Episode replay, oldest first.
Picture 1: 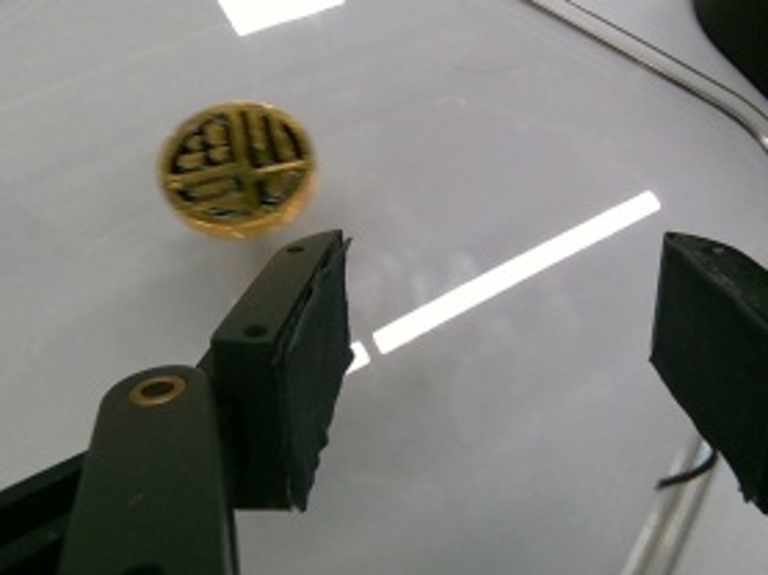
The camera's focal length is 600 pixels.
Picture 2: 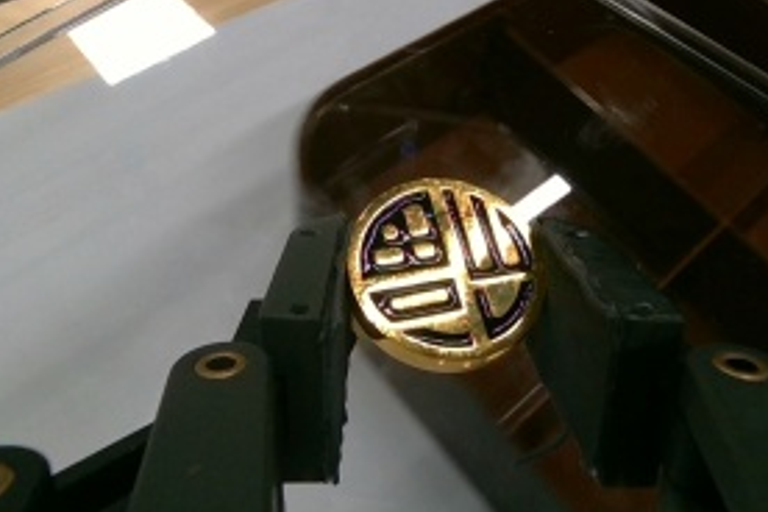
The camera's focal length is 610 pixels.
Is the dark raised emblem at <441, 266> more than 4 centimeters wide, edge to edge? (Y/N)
N
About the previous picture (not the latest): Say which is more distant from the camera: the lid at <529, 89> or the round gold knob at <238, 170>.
lid
